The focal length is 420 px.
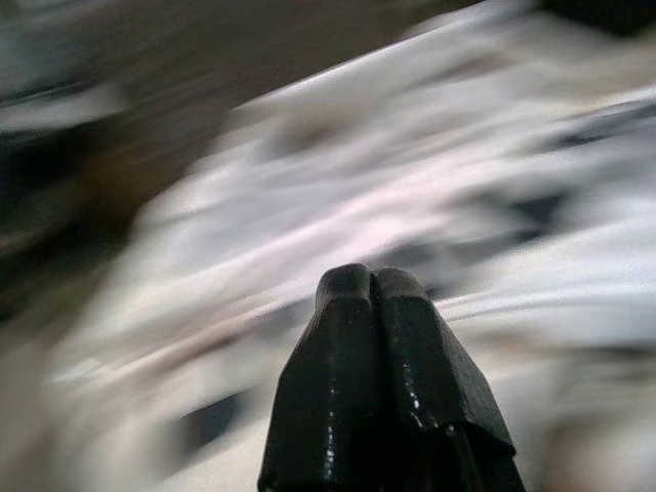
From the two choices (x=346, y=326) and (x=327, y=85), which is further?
(x=327, y=85)

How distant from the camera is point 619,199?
18.6 centimetres

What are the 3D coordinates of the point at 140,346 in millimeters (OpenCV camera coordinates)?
(-115, 61, 249)

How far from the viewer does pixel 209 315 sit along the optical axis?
253 mm

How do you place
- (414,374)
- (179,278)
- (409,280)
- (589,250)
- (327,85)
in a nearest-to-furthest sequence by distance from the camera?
(414,374), (409,280), (589,250), (179,278), (327,85)

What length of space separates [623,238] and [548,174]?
65 mm

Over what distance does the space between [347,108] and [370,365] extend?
0.319m

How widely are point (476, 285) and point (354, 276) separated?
0.397ft

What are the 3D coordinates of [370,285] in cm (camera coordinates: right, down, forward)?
(0.9, 0.9, 9.0)

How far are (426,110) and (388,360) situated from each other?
29.5cm

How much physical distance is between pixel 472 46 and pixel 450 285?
0.216m

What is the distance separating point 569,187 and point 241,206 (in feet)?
0.685

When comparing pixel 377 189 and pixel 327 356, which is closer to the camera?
pixel 327 356

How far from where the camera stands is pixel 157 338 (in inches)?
9.81

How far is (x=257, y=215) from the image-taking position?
1.008ft

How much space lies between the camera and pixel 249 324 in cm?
24.2

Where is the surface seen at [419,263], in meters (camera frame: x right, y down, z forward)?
(0.049, 0.010, 0.229)

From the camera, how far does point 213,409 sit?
0.642ft

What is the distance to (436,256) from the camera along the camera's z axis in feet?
0.740

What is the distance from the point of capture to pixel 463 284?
7.71 inches

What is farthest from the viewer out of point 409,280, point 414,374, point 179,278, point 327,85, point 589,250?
point 327,85

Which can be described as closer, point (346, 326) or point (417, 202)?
point (346, 326)

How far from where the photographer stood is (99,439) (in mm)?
226
